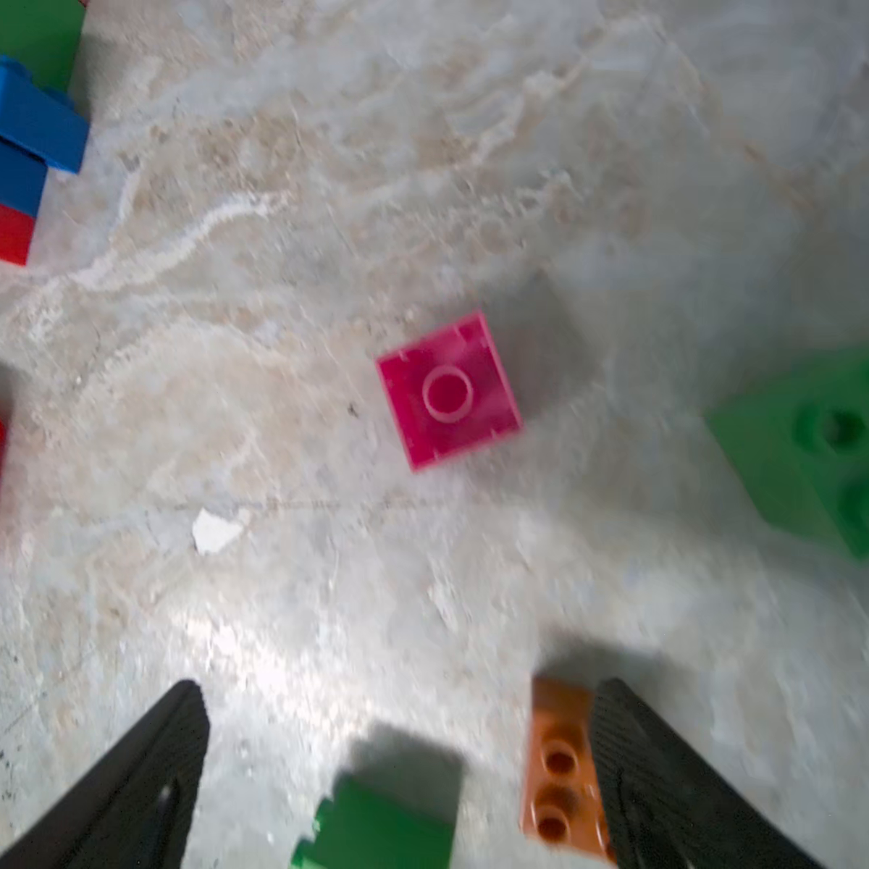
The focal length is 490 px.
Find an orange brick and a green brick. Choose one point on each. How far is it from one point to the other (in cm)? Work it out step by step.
Orange brick: pixel (560, 767), depth ~ 12.6 cm
Green brick: pixel (376, 829), depth ~ 14.5 cm
Gap in the image plane ~ 5.6 cm
Depth gap = 14.5 - 12.6 = 1.9 cm
Total distance = sqrt(gap in the image plane**2 + depth gap**2) = sqrt(5.6**2 + 1.9**2) = 5.9 cm
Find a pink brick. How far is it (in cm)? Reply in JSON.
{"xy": [446, 391], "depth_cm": 13.2}
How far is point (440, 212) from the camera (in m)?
0.157
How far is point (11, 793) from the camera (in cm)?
19.9
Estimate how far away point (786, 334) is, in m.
0.133
